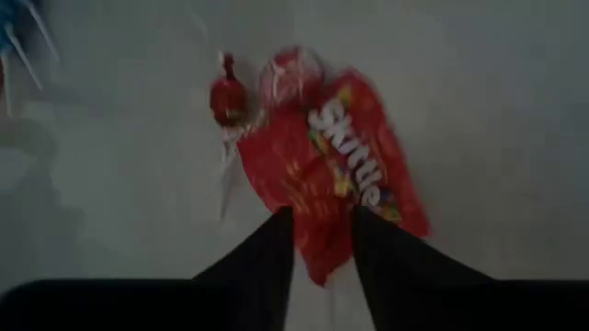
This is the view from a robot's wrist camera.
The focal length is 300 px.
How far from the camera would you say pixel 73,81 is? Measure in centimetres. 22.0
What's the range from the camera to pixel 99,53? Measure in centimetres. 20.8
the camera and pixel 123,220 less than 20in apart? yes
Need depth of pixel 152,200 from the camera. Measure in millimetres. 192
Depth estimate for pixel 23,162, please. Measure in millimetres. 246
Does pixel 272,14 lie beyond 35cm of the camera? no
